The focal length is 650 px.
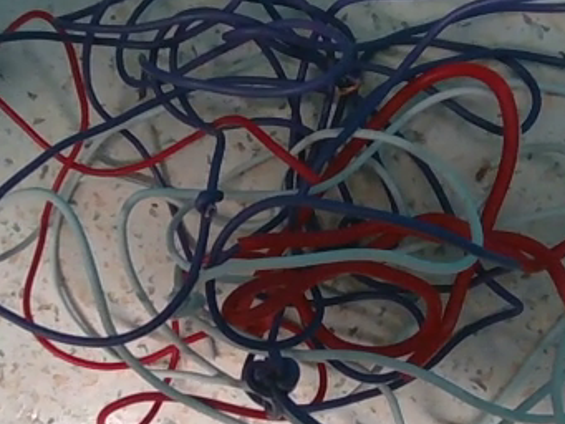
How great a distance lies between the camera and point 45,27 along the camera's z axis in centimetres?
18.0

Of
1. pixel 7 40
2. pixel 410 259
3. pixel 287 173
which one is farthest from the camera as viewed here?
pixel 7 40

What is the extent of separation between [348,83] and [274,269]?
0.047m

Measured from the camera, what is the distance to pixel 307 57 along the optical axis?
6.11 inches

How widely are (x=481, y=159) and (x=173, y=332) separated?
0.086m

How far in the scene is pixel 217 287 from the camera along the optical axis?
0.157m

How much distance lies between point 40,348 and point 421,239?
0.108 m

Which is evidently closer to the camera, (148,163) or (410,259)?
(410,259)

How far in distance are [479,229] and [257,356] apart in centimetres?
5.8

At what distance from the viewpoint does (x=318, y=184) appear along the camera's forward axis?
5.97 inches

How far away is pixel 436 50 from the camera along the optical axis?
0.153 metres

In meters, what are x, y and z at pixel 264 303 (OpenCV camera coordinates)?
(-0.004, 0.021, 0.148)

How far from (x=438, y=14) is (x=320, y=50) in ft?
0.093

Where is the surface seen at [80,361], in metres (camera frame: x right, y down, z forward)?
(-0.055, 0.041, 0.171)

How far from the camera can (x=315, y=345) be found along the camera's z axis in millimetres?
151

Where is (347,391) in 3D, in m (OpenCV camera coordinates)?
(0.015, 0.043, 0.154)

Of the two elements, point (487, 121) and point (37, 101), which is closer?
point (487, 121)

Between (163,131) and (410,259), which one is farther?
(163,131)

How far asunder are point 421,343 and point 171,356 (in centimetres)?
6.4

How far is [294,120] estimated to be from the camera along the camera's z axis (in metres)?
0.158

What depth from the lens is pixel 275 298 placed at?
0.146 m

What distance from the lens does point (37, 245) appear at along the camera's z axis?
177mm

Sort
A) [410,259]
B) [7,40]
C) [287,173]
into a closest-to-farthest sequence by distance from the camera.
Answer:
[410,259] < [287,173] < [7,40]
